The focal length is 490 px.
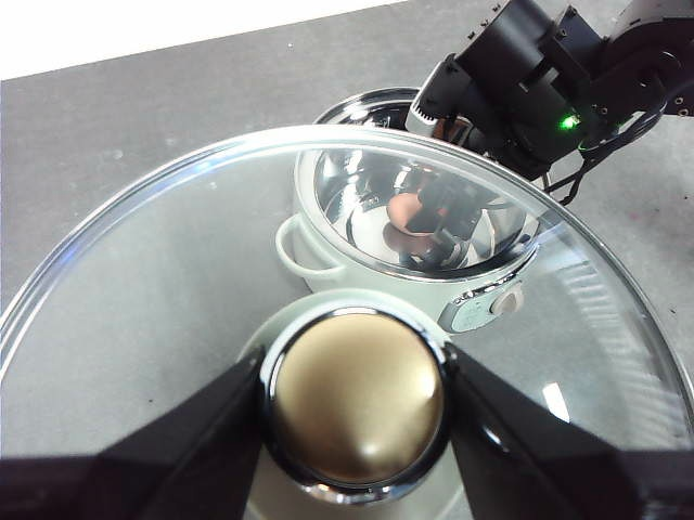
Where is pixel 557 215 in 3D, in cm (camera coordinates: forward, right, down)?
(18.2, 7.5, -1.7)

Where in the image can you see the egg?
(403, 211)

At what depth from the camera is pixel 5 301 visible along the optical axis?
1.650 feet

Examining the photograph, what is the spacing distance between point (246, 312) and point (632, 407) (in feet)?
1.29

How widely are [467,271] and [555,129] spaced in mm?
124

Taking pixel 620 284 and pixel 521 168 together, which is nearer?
pixel 620 284

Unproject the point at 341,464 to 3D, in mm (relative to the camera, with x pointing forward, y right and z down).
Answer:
(98, -3, 40)

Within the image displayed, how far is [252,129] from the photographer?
0.66 metres

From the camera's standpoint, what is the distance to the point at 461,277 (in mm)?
395

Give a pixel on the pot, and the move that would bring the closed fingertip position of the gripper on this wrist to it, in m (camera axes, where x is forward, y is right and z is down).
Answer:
(326, 265), offset (0.279, -0.024, -0.022)

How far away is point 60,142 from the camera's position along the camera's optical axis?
0.63m

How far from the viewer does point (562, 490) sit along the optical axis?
0.223ft

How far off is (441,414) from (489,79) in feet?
0.91

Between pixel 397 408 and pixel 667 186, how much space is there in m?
0.69

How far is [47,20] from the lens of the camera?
0.65m

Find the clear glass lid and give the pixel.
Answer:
(153,272)

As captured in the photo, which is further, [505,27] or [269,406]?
[505,27]

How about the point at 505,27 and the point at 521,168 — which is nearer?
the point at 505,27

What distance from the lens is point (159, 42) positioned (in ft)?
2.44

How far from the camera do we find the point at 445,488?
0.12 meters
